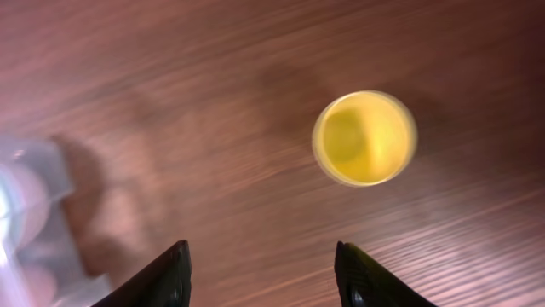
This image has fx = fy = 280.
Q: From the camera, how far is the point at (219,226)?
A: 31.3 cm, roughly.
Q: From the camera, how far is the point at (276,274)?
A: 31.5 cm, roughly.
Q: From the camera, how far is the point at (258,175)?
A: 31.0 cm, roughly.
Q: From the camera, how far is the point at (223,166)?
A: 31.0 cm, roughly.
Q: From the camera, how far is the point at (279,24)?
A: 30.3 cm, roughly.
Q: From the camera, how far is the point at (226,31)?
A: 30.4 cm, roughly.
